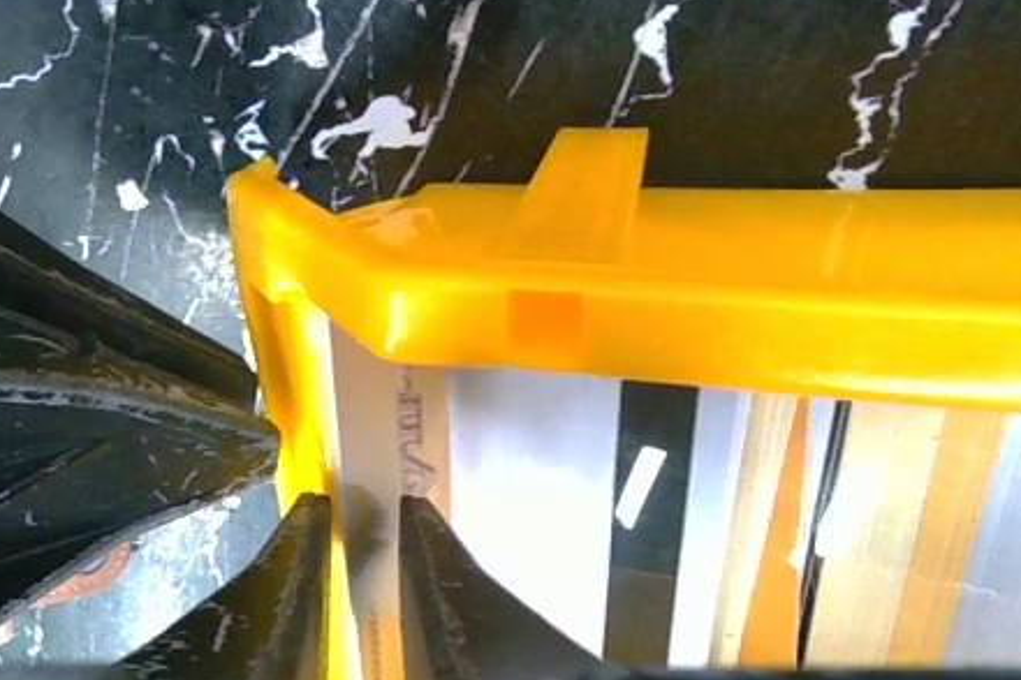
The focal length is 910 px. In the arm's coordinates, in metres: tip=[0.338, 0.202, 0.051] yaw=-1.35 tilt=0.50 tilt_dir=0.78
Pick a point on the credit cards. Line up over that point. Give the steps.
Credit cards: pixel (510, 463)
Going straight down, the gripper lands at: (368, 520)
Gap right in the image ≈ 0.020 m
Gap up in the image ≈ 0.003 m
Image right, in the arm's axes = (cos(yaw), sin(yaw)) = (cos(-1.35), sin(-1.35)) = (0.219, -0.976)
Image up, in the arm's axes = (-sin(yaw), cos(yaw)) = (0.976, 0.219)
Move = gap right × image right + gap up × image up = 0.020 × (0.219, -0.976) + 0.003 × (0.976, 0.219) = (0.007, -0.019) m
Target = tip + move = (0.338, 0.202) + (0.007, -0.019) = (0.345, 0.183) m
Length of the move = √(0.007² + (-0.019)²) = 0.02025 m
Lined up to begin with (within 0.02 m)? 0.02025 ≥ 0.02, so no
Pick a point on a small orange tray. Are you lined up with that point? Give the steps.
Small orange tray: pixel (718, 278)
Going straight down, the gripper lands at: (368, 520)
Gap right in the image ≈ 0.044 m
Gap up in the image ≈ 0.057 m
Image right, in the arm's axes = (cos(yaw), sin(yaw)) = (cos(-1.35), sin(-1.35)) = (0.219, -0.976)
Image up, in the arm's axes = (-sin(yaw), cos(yaw)) = (0.976, 0.219)
Move = gap right × image right + gap up × image up = 0.044 × (0.219, -0.976) + 0.057 × (0.976, 0.219) = (0.065, -0.030) m
Target = tip + move = (0.338, 0.202) + (0.065, -0.030) = (0.403, 0.172) m
Length of the move = √(0.065² + (-0.030)²) = 0.072 m
Lined up (within 0.02 m)? 0.072 ≥ 0.02, so no
